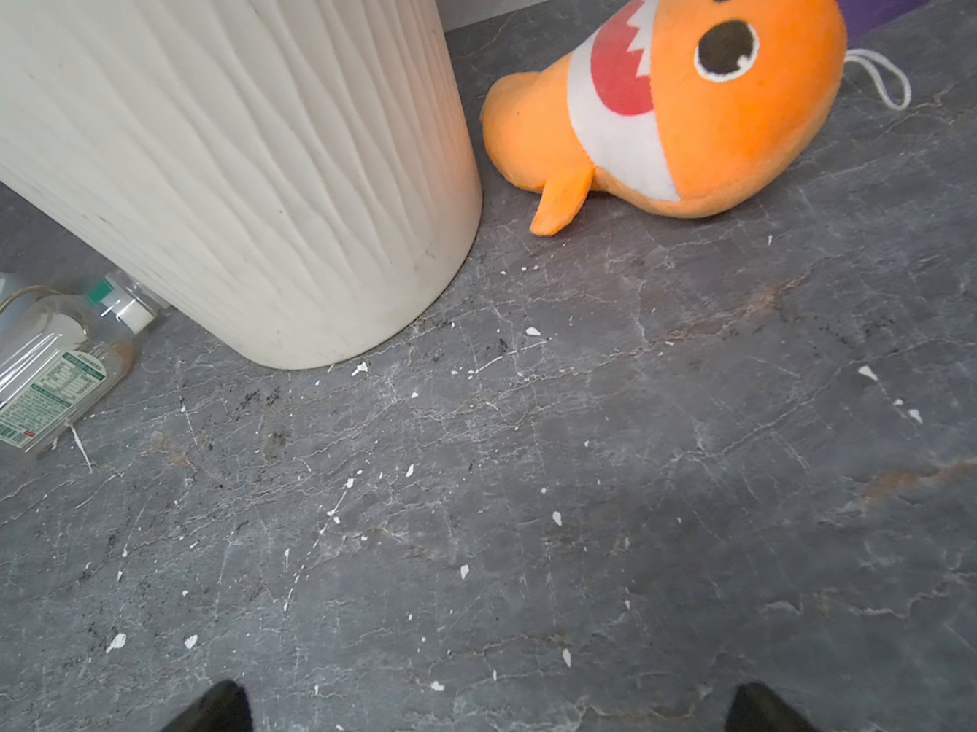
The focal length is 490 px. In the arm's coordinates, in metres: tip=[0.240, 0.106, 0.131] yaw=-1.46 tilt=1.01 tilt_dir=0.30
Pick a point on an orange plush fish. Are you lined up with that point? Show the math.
Orange plush fish: pixel (680, 108)
Going straight down, the gripper lands at: (574, 709)
Offset right in the picture ~ 0.077 m
Offset up in the picture ~ 0.215 m
Picture right, in the arm's axes = (cos(yaw), sin(yaw)) = (cos(-1.46), sin(-1.46)) = (0.111, -0.994)
Picture up, in the arm's axes = (-sin(yaw), cos(yaw)) = (0.994, 0.111)
Move = offset right * picture right + offset up * picture up = 0.077 * (0.111, -0.994) + 0.215 * (0.994, 0.111) = (0.222, -0.053) m
New position = tip + move = (0.240, 0.106) + (0.222, -0.053) = (0.462, 0.053) m
Length of the move = sqrt(0.222**2 + (-0.053)**2) = 0.228 m
Lined up (within 0.02 m)? 0.228 >= 0.02, so no
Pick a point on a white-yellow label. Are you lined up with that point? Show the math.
White-yellow label: pixel (67, 381)
Going straight down, the gripper lands at: (574, 709)
Offset right in the picture ~ -0.335 m
Offset up in the picture ~ 0.193 m
Picture right, in the arm's axes = (cos(yaw), sin(yaw)) = (cos(-1.46), sin(-1.46)) = (0.111, -0.994)
Picture up, in the arm's axes = (-sin(yaw), cos(yaw)) = (0.994, 0.111)
Move = offset right * picture right + offset up * picture up = -0.335 * (0.111, -0.994) + 0.193 * (0.994, 0.111) = (0.155, 0.354) m
New position = tip + move = (0.240, 0.106) + (0.155, 0.354) = (0.395, 0.460) m
Length of the move = sqrt(0.155**2 + 0.354**2) = 0.386 m
Lined up (within 0.02 m)? 0.386 >= 0.02, so no
